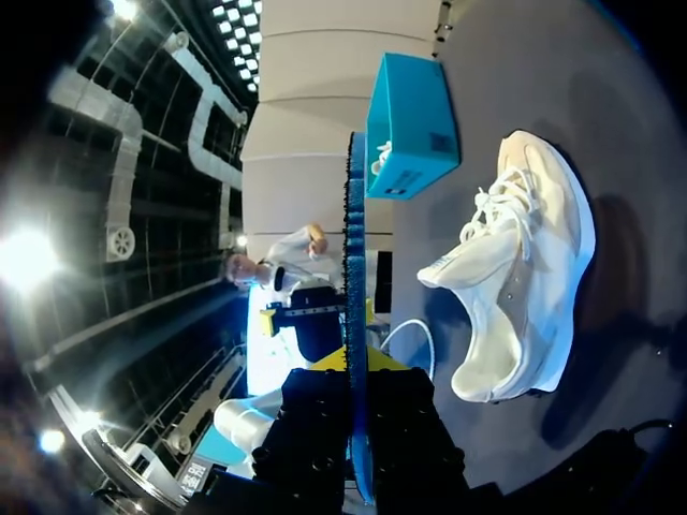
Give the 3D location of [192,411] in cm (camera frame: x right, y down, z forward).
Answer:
(-450.2, 400.1, 387.6)

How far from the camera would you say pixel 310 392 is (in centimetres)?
7.3

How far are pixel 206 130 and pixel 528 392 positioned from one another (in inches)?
263.83

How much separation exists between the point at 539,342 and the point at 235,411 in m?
0.595

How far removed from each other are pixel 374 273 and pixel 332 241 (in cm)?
78.7

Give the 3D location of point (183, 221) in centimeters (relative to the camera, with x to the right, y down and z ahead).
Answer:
(-416.8, -100.8, 411.2)

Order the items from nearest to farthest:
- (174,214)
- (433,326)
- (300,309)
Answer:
1. (300,309)
2. (433,326)
3. (174,214)

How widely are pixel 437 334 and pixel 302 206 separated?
1658 mm

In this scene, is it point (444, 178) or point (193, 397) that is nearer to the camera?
point (444, 178)

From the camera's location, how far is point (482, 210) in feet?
0.646

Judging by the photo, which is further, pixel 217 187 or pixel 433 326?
pixel 217 187

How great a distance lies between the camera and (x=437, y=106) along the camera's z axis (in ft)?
1.199

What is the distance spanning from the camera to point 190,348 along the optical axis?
436.3 cm

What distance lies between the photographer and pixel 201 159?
4.237 metres

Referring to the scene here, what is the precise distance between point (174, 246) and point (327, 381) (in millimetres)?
5766

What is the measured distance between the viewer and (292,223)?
191.0 centimetres

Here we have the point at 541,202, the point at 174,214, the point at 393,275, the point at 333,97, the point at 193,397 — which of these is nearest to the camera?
the point at 541,202

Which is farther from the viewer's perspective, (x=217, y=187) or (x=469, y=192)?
(x=217, y=187)

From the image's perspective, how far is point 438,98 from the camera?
1.196ft

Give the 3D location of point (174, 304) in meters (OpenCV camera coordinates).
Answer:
(-4.362, 0.951, 3.982)

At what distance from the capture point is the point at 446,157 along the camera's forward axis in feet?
1.234

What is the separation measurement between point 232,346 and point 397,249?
701.1 centimetres

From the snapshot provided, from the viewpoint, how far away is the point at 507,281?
0.465 ft
